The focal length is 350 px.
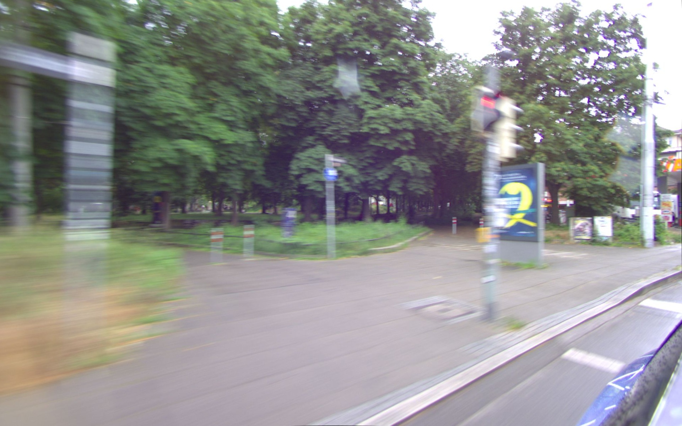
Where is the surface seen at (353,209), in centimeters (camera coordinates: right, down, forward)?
(392, 23, 7831)

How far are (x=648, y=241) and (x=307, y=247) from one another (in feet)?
46.8

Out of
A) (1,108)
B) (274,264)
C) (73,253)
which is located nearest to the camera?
(73,253)

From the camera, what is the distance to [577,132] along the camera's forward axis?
17678 mm

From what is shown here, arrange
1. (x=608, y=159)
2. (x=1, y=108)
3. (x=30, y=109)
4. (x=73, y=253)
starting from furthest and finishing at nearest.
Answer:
(x=608, y=159) → (x=30, y=109) → (x=1, y=108) → (x=73, y=253)

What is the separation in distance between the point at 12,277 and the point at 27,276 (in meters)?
0.16

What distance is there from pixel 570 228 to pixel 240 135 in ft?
57.2

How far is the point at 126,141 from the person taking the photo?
15.8 metres

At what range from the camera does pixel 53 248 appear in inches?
190

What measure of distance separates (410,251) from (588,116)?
1361 cm

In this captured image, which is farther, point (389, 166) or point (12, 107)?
point (389, 166)

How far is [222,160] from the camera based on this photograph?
17.4 metres

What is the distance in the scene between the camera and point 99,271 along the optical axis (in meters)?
5.61

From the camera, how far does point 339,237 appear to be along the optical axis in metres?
12.0

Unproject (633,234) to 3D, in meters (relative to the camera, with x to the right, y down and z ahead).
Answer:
(13.14, 1.09, 15.62)

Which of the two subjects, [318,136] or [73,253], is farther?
[318,136]

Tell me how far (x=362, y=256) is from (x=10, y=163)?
10.6 meters

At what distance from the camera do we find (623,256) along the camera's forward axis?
1069cm

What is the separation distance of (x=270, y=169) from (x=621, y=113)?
67.8 ft

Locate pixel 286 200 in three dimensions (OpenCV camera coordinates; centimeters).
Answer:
(-801, -125, 5693)

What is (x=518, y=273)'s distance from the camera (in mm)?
7818

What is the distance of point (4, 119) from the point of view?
37.4ft

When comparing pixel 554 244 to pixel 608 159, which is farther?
pixel 608 159
